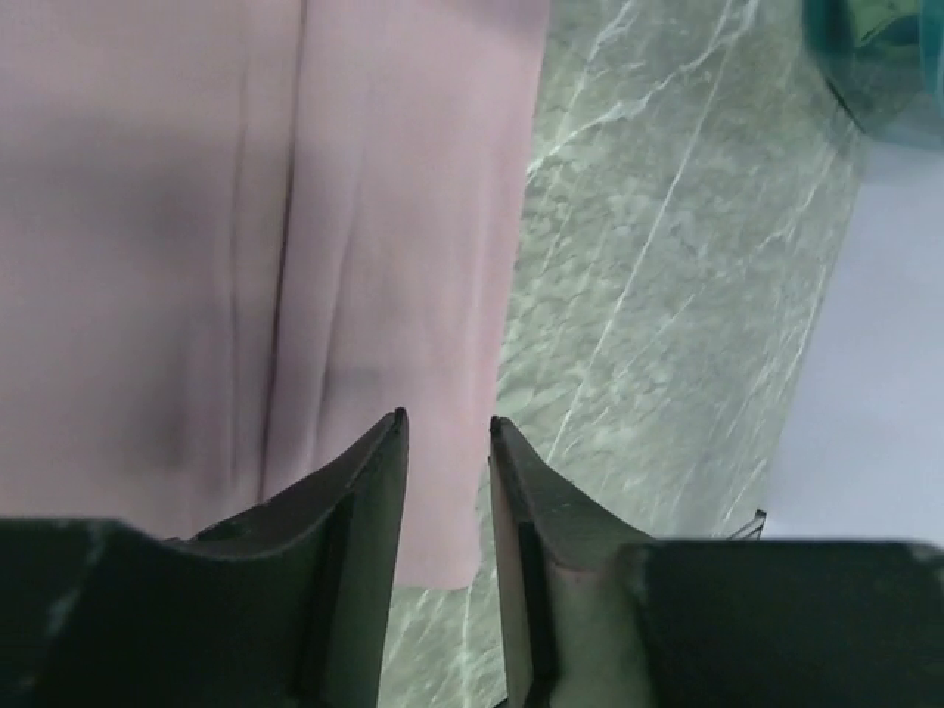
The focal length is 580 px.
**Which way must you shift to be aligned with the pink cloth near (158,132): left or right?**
Left.

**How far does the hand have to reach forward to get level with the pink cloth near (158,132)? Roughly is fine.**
Looks like 0.05m.

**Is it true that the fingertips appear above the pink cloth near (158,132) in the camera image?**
No.

